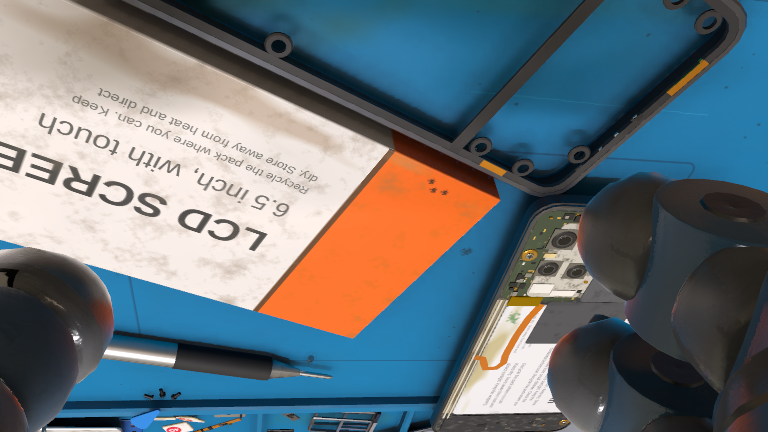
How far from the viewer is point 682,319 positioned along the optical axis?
0.087 m

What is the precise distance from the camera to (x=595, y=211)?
103mm

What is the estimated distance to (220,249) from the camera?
195mm

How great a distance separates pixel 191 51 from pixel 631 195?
0.337 feet

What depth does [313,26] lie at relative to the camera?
15.9 cm

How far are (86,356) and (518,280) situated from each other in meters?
0.154

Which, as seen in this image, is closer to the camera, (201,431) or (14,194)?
(14,194)

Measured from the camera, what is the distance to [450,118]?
0.185m

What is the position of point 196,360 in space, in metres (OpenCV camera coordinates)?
(-0.073, 0.056, 0.247)

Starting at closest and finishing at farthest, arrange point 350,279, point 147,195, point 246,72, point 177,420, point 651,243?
point 651,243 → point 246,72 → point 147,195 → point 350,279 → point 177,420

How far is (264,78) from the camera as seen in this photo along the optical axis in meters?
0.158

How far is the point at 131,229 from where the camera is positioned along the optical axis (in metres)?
0.185

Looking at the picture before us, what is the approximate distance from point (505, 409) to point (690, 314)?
8.79 inches

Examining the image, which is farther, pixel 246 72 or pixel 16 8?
pixel 246 72

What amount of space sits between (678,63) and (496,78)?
5.2 cm

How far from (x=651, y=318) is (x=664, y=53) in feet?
0.352

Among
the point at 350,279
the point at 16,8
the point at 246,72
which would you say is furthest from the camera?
the point at 350,279

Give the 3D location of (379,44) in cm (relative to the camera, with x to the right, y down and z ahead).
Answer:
(-0.1, -4.5, 16.5)

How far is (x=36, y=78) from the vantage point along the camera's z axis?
0.479ft

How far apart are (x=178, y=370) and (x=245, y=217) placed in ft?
0.366

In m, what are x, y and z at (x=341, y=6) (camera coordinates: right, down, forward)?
(-0.010, -0.052, 0.156)

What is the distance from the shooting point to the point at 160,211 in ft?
0.593
